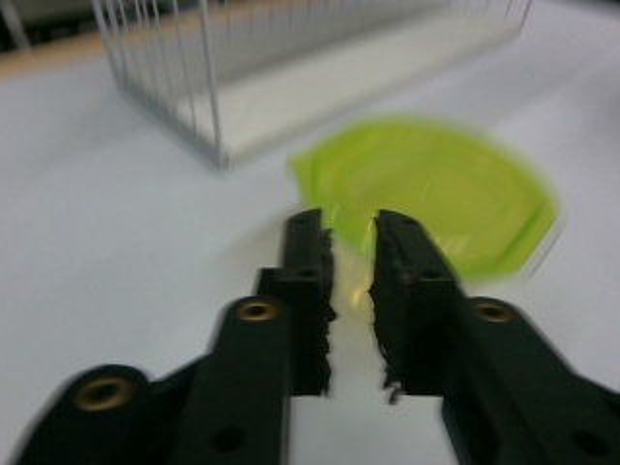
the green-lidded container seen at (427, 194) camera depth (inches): 7.2
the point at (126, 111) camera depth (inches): 12.8
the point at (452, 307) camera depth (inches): 3.0
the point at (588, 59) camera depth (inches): 16.9
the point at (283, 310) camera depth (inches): 2.9
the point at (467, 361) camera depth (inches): 2.6
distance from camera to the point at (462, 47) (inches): 15.9
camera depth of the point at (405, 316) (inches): 3.1
